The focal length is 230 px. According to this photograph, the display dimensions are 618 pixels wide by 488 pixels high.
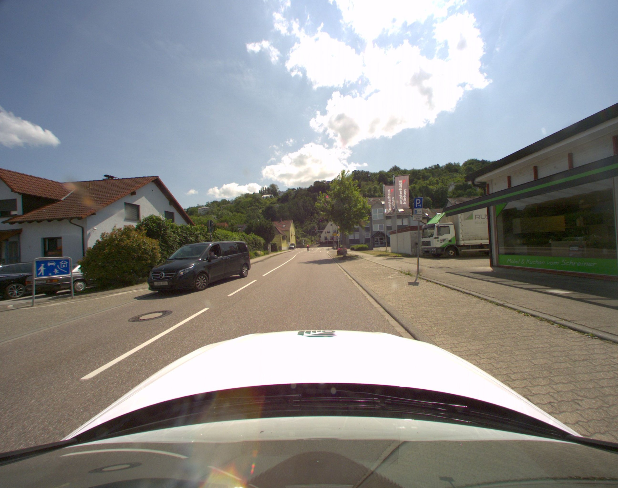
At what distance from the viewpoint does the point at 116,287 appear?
10.9m

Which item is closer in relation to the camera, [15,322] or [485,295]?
[485,295]

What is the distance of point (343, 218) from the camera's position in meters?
21.3

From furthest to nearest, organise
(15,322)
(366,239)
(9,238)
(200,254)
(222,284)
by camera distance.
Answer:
(366,239), (9,238), (200,254), (222,284), (15,322)

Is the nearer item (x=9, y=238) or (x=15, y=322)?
(x=15, y=322)

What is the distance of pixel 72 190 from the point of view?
1869 centimetres

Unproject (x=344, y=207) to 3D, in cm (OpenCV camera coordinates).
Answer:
(277, -310, 2067)

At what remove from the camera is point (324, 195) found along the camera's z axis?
840 inches

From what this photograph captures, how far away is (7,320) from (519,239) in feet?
58.3

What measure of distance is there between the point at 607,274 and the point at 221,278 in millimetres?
12612

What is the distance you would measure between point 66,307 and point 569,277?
1585 cm

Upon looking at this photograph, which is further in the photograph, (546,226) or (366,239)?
(366,239)

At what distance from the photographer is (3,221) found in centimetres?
1522

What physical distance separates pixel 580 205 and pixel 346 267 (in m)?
11.0

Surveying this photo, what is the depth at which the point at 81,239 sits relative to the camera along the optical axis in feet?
48.6

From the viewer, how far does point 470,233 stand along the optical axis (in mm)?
16307

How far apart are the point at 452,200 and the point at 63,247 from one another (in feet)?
173

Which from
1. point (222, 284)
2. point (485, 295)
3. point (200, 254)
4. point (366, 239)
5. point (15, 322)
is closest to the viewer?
point (485, 295)

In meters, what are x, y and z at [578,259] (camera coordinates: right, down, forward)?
(8.27, 0.51, 7.21)

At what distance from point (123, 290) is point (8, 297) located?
5.71 meters

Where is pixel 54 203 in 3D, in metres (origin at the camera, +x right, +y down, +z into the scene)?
(-18.46, -2.73, 16.50)

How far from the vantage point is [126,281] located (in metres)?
11.6

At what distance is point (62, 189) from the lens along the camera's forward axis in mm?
17917
